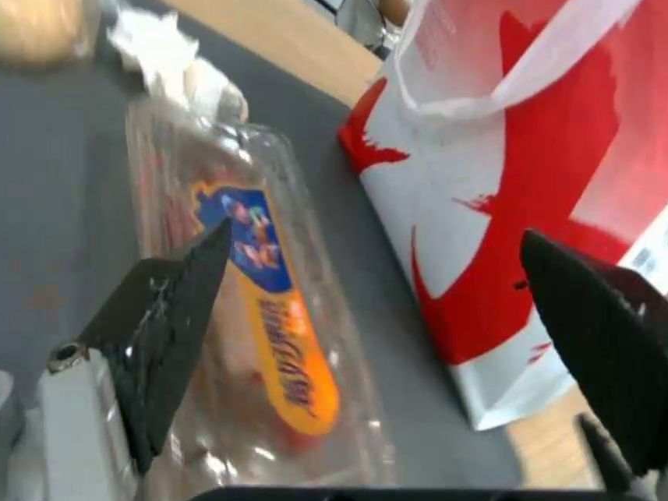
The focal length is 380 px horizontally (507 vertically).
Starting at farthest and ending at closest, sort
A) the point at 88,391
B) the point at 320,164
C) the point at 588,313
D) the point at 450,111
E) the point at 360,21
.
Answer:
the point at 360,21 → the point at 320,164 → the point at 450,111 → the point at 588,313 → the point at 88,391

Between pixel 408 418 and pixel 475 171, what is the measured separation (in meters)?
0.146

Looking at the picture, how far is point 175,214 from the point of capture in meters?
0.223

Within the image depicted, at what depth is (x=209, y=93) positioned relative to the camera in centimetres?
27.2

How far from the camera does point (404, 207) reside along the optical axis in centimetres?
34.9

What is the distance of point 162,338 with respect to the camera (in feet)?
0.282

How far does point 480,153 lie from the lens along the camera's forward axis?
27.5 cm

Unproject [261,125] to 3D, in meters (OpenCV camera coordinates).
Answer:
(-0.067, -0.087, 0.351)

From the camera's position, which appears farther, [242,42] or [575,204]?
[242,42]

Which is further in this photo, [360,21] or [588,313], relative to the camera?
[360,21]

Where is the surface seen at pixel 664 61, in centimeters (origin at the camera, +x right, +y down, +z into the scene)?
(17.7, -7.6, 19.4)

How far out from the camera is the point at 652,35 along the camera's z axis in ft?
0.635

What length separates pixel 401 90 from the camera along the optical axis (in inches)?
11.48

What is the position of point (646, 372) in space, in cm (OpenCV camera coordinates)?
(6.6, 1.9, 7.7)

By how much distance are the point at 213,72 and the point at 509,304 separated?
25.4 cm

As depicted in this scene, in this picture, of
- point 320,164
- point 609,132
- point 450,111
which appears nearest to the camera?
point 609,132

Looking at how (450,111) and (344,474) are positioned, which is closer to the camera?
(344,474)

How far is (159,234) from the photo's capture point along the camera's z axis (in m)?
0.214

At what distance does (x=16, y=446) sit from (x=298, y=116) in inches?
14.42

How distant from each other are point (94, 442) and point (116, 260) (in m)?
0.155

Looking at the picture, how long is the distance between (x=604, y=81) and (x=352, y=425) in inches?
8.41

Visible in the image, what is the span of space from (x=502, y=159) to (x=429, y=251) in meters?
0.088

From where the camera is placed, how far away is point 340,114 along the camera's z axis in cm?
49.3
